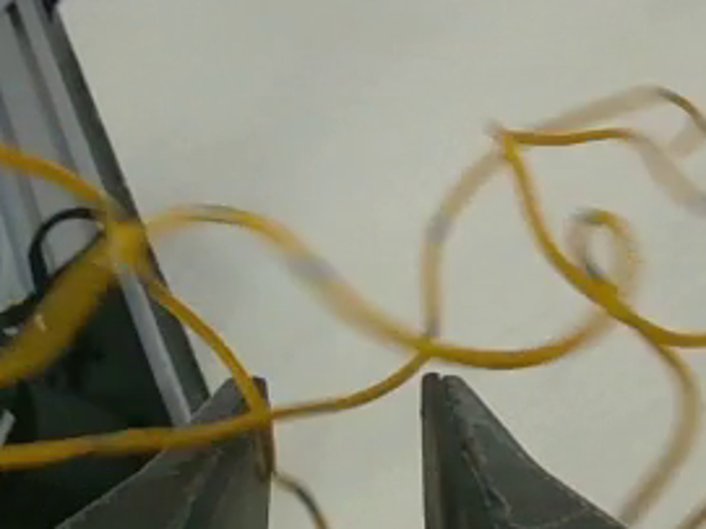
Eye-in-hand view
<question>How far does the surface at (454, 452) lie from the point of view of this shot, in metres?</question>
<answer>In this image, the depth of the surface at (454, 452) is roughly 0.112 m.</answer>
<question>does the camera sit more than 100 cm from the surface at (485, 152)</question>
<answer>nope</answer>
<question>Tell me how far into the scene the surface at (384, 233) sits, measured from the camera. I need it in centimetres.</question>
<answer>In this image, the depth of the surface at (384, 233) is roughly 42.0 cm.</answer>
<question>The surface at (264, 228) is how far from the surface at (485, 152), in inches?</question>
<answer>The direct distance between the surface at (485, 152) and the surface at (264, 228) works out to 4.1 in.</answer>
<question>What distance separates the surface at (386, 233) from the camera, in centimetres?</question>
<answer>The estimated depth of the surface at (386, 233) from the camera is 42.0 cm.</answer>
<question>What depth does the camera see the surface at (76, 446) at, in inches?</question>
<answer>The camera is separated from the surface at (76, 446) by 16.2 in.</answer>
